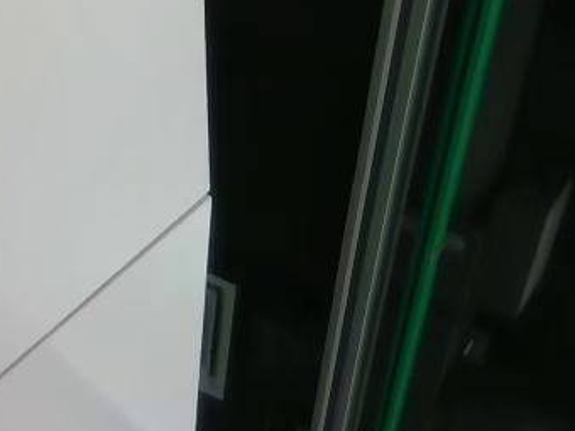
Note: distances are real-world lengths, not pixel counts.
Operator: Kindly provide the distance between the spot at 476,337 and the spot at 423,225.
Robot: ~0.34 meters
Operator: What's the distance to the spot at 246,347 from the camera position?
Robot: Roughly 2.71 meters from the viewpoint.
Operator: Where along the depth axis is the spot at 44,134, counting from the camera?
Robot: Estimated at 0.64 meters.
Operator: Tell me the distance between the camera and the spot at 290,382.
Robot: 2.70 meters or so.
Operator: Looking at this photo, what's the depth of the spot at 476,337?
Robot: It's 2.44 meters away.
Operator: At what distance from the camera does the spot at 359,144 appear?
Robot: 2.19 meters.
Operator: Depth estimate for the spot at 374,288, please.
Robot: Estimated at 2.37 meters.
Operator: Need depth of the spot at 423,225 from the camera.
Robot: 2.30 meters.
